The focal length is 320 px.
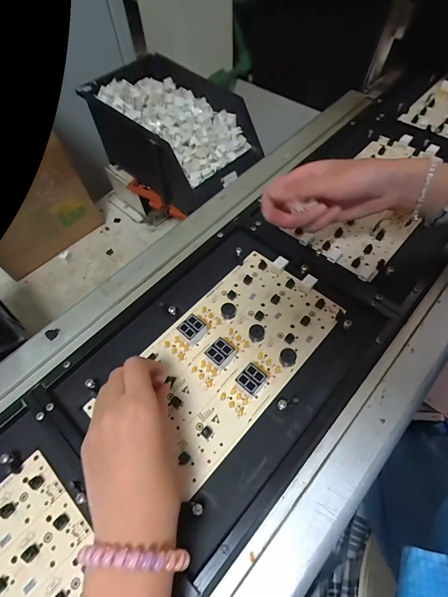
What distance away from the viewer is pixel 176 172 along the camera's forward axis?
44.0cm

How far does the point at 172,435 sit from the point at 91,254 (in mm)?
378

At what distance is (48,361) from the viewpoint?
0.325 meters

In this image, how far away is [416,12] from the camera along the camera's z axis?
484 mm

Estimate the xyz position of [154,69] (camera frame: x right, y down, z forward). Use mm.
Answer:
(-113, -370, 515)

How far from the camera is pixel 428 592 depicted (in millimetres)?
209

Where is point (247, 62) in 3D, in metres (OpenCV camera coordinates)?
(0.056, -0.556, 0.750)

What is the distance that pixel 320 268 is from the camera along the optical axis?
0.374 m

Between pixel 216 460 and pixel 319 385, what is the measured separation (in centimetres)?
11.9

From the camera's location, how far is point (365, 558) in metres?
0.360

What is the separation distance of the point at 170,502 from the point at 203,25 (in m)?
0.911

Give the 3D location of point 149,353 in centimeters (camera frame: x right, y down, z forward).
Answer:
(-7.9, 5.8, 33.7)

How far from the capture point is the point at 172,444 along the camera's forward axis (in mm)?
290

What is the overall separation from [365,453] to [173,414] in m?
0.172

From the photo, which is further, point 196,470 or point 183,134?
point 183,134

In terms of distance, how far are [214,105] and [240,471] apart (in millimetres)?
500

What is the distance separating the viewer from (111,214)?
604 mm

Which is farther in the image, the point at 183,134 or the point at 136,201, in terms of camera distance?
the point at 136,201

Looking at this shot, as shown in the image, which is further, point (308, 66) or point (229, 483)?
point (308, 66)

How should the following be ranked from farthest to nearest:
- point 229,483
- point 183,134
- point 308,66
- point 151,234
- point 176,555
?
point 308,66, point 151,234, point 183,134, point 229,483, point 176,555

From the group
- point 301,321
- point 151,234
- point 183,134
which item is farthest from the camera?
point 151,234

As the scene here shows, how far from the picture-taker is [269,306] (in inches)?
14.12

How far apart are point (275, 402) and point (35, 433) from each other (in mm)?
225
